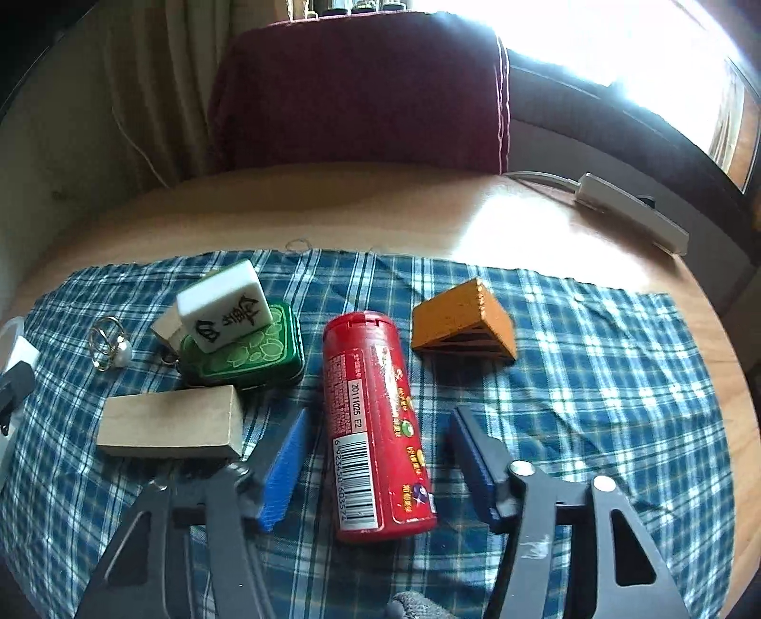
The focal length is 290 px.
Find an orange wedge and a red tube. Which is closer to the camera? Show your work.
Orange wedge: pixel (463, 324), depth ≈ 13.9 cm
Red tube: pixel (375, 419), depth ≈ 10.2 cm
Compare the depths: 10.2 < 13.9
Closer: red tube
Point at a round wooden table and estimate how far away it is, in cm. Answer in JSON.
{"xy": [428, 223], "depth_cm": 23.9}
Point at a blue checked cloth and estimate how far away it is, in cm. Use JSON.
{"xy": [594, 381], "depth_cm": 14.5}
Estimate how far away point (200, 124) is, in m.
0.38
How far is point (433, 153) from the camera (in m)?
0.33
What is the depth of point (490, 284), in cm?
19.3
